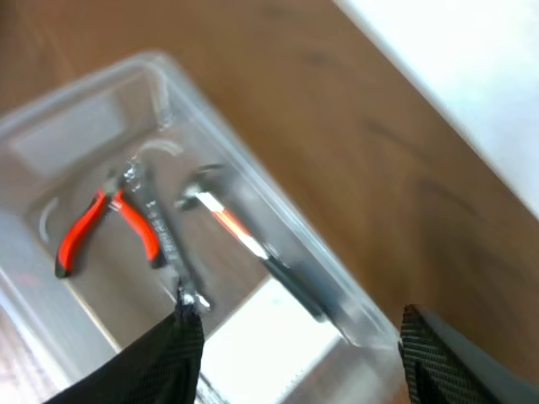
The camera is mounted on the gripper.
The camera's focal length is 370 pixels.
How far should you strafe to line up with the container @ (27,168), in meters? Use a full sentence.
The left-right offset of the container @ (27,168) with respect to the end effector is 0.236 meters left.
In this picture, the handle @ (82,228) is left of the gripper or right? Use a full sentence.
To center on the handle @ (82,228), the arm must translate left.
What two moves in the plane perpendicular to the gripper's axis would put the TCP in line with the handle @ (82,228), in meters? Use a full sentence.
In the gripper's own frame, pointing the fingers straight at the handle @ (82,228) calls for a shift of 0.205 meters left and 0.093 meters down.
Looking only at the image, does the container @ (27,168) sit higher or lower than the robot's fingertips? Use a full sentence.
The container @ (27,168) is higher in the image.
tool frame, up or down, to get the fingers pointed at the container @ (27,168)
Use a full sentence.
In gripper coordinates, the vertical direction toward the container @ (27,168) is down.
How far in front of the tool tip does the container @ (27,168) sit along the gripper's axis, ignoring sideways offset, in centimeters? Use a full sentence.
The approach depth from the fingertips to the container @ (27,168) is about 22.1 centimeters.
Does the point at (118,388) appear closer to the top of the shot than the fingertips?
No.
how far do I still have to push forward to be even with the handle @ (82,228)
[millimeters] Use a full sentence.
Measured along the approach axis, the fingertips are short of the handle @ (82,228) by 224 millimeters.
